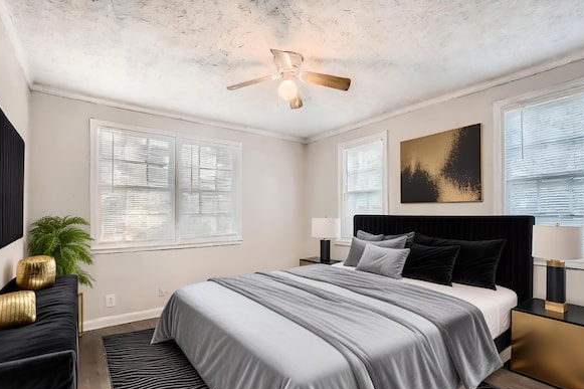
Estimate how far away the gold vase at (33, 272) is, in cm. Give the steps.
Edges: (15, 272), (56, 272)
Real size ≈ 28.8 cm
Size in pixels = 56 − 15 = 41 px
Focal length ≈ 310 px
Distance from the camera = focal length × real size / size in pixels = 310 × 28.8 / 41 = 217.8 cm
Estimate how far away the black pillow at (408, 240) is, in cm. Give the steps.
Edges: (381, 240), (415, 234)
Real size ≈ 38.5 cm
Size in pixels = √((415 − 381)² + (240 − 234)²) = 35 px
Distance from the camera = focal length × real size / size in pixels = 310 × 38.5 / 35 = 341.0 cm
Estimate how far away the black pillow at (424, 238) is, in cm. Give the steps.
Edges: (414, 237), (434, 242)
Real size ≈ 23.1 cm
Size in pixels = √((434 − 414)² + (242 − 237)²) = 21 px
Distance from the camera = focal length × real size / size in pixels = 310 × 23.1 / 21 = 341.0 cm
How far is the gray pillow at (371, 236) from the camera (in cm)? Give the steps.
Edges: (355, 233), (383, 239)
Real size ≈ 34.5 cm
Size in pixels = √((383 − 355)² + (239 − 233)²) = 29 px
Distance from the camera = focal length × real size / size in pixels = 310 × 34.5 / 29 = 368.8 cm
